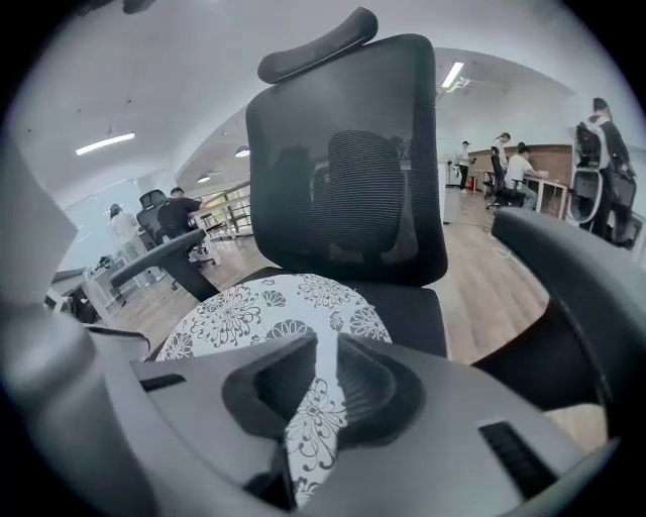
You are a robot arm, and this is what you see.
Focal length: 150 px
Q1. For this photo, is the chair located at 348,172 or the point at 333,249 closer to the camera? Tell me briefly.
A1. Pretty sure it's the chair located at 348,172.

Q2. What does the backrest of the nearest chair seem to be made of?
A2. Black mesh fabric

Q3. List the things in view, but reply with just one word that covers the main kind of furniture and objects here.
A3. Furniture

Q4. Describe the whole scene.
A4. This is a wide, fisheye view of a bright office with a wooden-looking floor and white walls. A black office chair with a headrest and armrests is close to the camera, with a white floral-patterned piece on its seat area. Several people are sitting or standing around desks in the background.

Q5. Report the point-to-point distance between the point at 342,180 and the chair located at 348,172. (in millimeters) Tell me briefly.
A5. I'd say 19mm.

Q6. Estimate the distance between the camera and the point at 247,225. (in millimeters) Tell me briefly.
A6. Maybe 2787mm.

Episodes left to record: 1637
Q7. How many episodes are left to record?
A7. 1637 episodes

